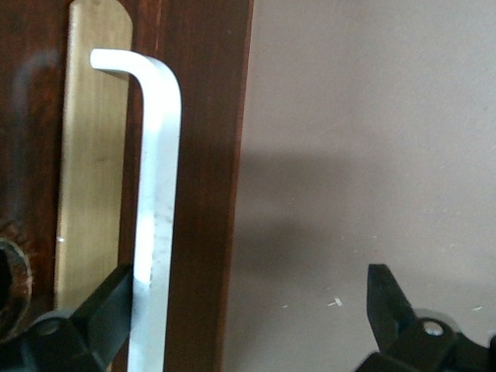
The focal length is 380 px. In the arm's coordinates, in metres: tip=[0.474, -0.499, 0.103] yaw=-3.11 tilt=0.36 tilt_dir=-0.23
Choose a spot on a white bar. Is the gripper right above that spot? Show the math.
White bar: at (160, 86)
Going straight down, the gripper lands at: (319, 227)
Error right in the image ≈ -0.015 m
Error up in the image ≈ 0.081 m
Image right, in the arm's axes = (cos(yaw), sin(yaw)) = (cos(-3.11), sin(-3.11)) = (-1.000, -0.032)
Image up, in the arm's axes = (-sin(yaw), cos(yaw)) = (0.032, -1.000)
Move = error right × image right + error up × image up = -0.015 × (-1.000, -0.032) + 0.081 × (0.032, -1.000) = (0.018, -0.081) m
Target = tip + move = (0.474, -0.499) + (0.018, -0.081) = (0.492, -0.580) m
Distance to move = √(0.018² + (-0.081)²) = 0.083 m
Lined up (within 0.02 m)? 0.083 ≥ 0.02, so no
